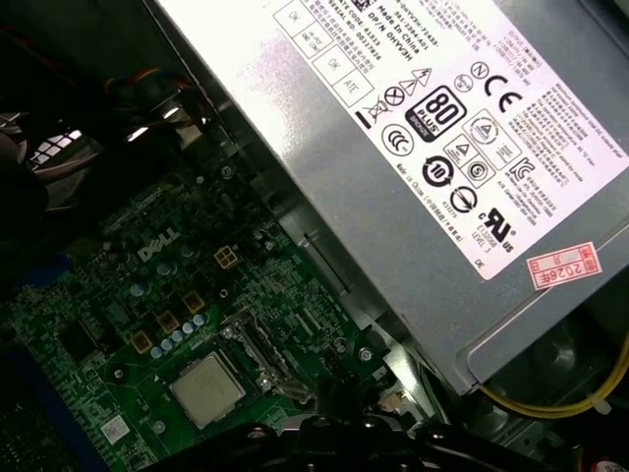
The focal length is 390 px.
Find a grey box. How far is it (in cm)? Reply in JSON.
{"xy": [414, 167], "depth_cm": 8.5}
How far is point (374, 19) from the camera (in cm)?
8.8
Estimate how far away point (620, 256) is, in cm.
8.3
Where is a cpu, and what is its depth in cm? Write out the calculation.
Position in the image: (206, 389)
Edges: (190, 364), (225, 416)
Span in pixels = √((225 - 190)² + (416 - 364)²) = 63 px
True span ≈ 3.4 cm
Depth = focal length · true span / span in pixels = 390 · 3.4 / 63 = 21.0 cm
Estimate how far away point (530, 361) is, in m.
0.229
